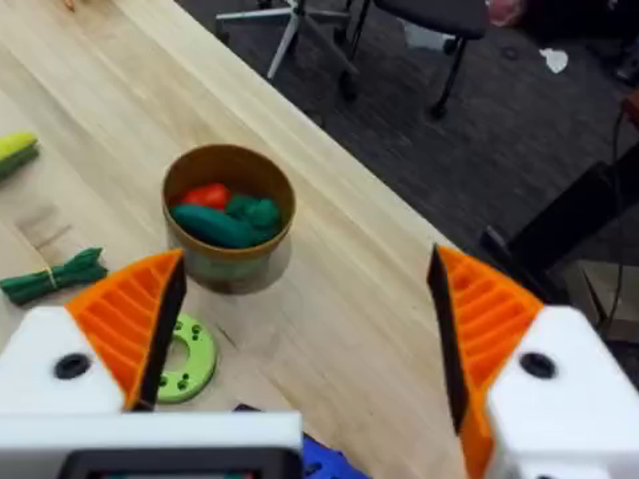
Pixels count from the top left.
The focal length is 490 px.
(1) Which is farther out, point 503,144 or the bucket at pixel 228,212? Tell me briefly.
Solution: The more distant is point 503,144.
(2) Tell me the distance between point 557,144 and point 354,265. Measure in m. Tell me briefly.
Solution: My estimate is 2.04 metres.
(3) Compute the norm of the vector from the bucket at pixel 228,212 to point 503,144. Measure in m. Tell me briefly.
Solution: Estimated: 1.95 metres.
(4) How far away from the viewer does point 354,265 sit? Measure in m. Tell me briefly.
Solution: Roughly 0.61 metres from the viewpoint.
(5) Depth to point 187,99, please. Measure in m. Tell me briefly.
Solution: The depth is 0.69 metres.
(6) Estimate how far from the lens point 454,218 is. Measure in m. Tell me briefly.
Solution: 1.90 metres, roughly.
